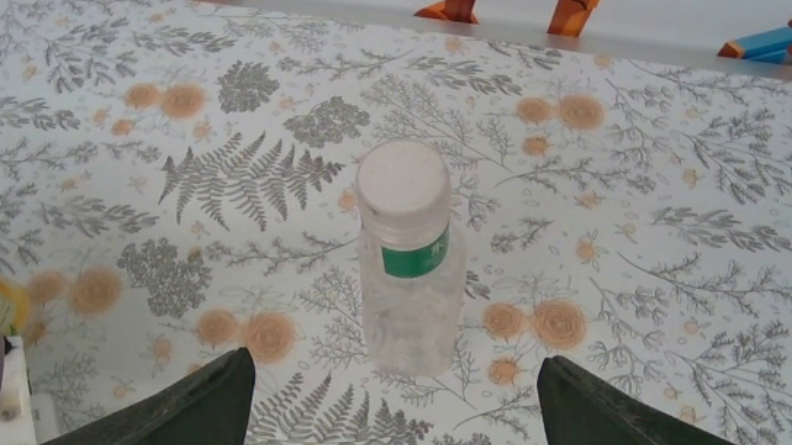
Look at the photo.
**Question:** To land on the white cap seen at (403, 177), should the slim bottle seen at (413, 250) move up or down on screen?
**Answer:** up

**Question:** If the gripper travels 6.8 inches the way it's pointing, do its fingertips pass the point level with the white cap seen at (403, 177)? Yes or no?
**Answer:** yes

